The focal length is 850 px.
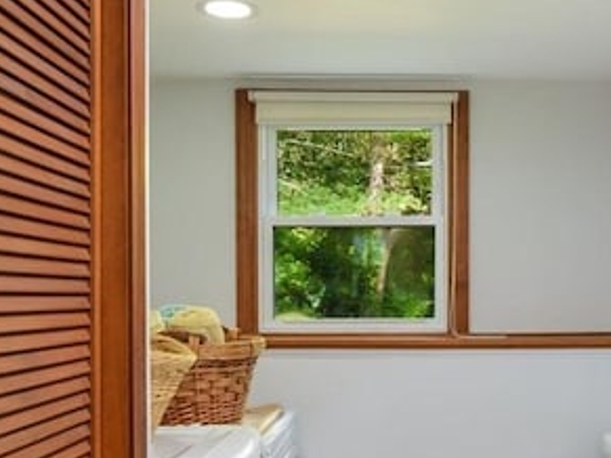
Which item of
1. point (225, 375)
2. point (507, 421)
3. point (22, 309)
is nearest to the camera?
point (22, 309)

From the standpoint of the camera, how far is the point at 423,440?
10.6 ft

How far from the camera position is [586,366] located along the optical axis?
316 centimetres

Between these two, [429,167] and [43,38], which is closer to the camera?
[43,38]

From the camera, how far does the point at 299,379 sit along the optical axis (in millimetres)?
3262

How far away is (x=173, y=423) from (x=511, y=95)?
1.91 meters

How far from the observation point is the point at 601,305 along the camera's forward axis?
339cm

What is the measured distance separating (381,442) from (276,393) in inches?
17.5

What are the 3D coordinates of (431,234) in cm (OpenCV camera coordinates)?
(53, 2, 352)

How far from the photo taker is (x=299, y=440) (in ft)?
10.6

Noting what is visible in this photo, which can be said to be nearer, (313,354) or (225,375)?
(225,375)

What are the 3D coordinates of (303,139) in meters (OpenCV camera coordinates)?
(0.00, -0.37, 3.60)

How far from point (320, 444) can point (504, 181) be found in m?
1.29

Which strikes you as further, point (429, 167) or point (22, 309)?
point (429, 167)

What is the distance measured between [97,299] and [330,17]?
151 centimetres

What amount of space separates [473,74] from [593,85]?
520 mm

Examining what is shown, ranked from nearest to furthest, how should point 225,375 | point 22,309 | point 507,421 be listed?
point 22,309
point 225,375
point 507,421

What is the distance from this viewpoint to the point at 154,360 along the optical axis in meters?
2.06

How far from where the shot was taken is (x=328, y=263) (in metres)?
3.53

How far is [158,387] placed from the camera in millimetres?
2076

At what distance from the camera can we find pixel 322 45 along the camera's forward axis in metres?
3.01

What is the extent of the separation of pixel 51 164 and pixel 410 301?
7.72ft

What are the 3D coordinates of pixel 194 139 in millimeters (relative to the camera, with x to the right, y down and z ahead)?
(-441, -355, 3534)
